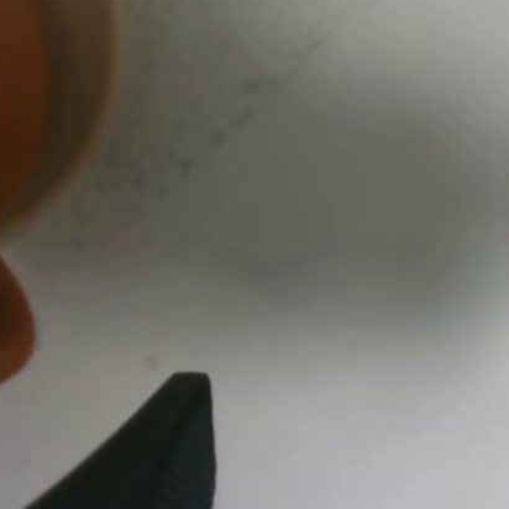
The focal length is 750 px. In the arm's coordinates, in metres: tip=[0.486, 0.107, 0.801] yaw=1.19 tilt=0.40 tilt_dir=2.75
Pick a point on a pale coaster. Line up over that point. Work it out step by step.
Pale coaster: pixel (94, 89)
Where the gripper would land: (365, 335)
Gap right in the picture ≈ -0.066 m
Gap up in the picture ≈ 0.062 m
Picture right, in the arm's axes = (cos(yaw), sin(yaw)) = (cos(1.19), sin(1.19)) = (0.372, 0.928)
Picture up, in the arm's axes = (-sin(yaw), cos(yaw)) = (-0.928, 0.372)
Move = gap right * picture right + gap up * picture up = -0.066 * (0.372, 0.928) + 0.062 * (-0.928, 0.372) = (-0.082, -0.038) m
Goal = tip + move = (0.486, 0.107) + (-0.082, -0.038) = (0.404, 0.069) m
Distance to move = sqrt((-0.082)^2 + (-0.038)^2) = 0.090 m
Already lined up (within 0.02 m)? 0.090 >= 0.02, so no
